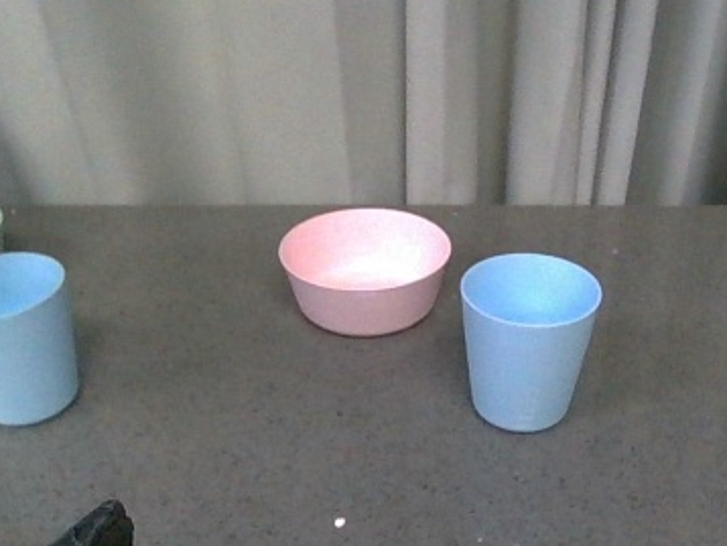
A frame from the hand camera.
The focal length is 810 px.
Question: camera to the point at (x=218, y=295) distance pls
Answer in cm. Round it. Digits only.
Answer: 60

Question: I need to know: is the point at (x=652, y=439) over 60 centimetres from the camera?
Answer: no

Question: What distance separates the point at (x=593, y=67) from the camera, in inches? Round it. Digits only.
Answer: 26

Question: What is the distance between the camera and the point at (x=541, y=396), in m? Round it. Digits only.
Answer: 0.44

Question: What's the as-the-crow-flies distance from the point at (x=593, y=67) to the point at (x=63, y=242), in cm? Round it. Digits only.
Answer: 46

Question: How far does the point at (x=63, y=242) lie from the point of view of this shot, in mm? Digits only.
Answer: 687

